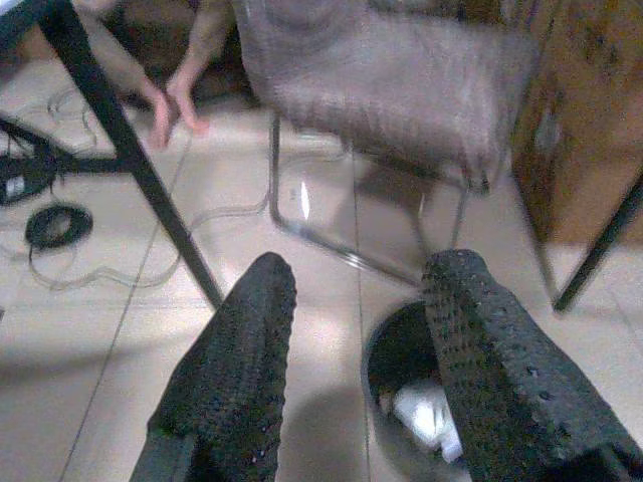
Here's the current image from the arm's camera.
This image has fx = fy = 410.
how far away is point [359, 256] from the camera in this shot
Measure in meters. 0.936
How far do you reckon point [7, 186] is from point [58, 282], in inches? 15.9
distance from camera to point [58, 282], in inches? 37.5
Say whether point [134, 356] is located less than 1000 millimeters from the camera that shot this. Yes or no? Yes.
